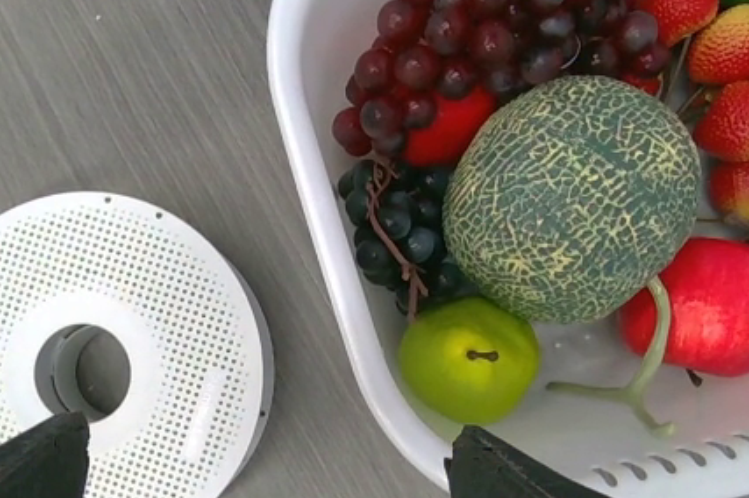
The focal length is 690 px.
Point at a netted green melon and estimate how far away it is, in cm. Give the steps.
Position in the image: (569, 207)
Opposite edges: (492, 117), (651, 276)
Span in pixels = sqrt((651 - 492)**2 + (276 - 117)**2) = 225 px
Real span ~ 10.4 cm
Distance from the camera = focal length * real span / span in pixels = 690 * 10.4 / 225 = 31.9 cm
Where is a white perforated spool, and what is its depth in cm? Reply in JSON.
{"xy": [109, 263], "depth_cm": 37.2}
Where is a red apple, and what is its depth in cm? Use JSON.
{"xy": [728, 290], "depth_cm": 33.3}
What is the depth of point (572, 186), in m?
0.30
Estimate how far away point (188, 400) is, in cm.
36.7
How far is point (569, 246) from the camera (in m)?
0.30
